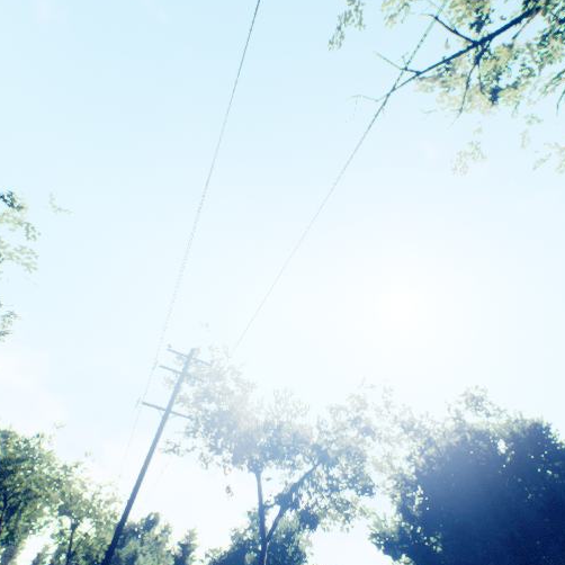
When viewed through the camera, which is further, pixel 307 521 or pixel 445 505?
pixel 445 505

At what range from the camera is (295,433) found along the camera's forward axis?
906 inches

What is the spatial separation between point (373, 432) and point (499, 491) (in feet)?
74.3

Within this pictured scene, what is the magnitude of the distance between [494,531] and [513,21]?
4367 cm

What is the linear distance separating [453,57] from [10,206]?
2222cm

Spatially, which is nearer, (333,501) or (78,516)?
(333,501)

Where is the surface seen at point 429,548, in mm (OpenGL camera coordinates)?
(14822, -26977, -33529)

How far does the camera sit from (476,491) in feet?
117

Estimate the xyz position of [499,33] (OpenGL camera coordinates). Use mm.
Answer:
(5504, 6197, -9552)

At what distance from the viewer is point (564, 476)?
1304 inches

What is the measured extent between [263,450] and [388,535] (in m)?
25.7

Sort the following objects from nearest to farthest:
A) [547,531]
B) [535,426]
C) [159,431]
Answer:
[159,431] → [547,531] → [535,426]

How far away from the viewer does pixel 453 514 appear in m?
36.9

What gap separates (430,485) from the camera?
35098 mm

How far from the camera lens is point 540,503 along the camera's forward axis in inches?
1273

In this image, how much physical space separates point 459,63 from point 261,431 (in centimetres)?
2290

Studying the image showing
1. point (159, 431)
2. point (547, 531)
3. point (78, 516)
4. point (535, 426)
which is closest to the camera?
point (159, 431)

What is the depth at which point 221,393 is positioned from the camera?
2335 centimetres

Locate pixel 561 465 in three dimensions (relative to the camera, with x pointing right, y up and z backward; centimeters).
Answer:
(2785, -1847, -3366)

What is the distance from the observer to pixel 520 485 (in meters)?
32.9

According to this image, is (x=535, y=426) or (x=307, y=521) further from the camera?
(x=535, y=426)

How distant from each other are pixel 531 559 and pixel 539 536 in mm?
2480

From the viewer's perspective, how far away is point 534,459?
35.8 m
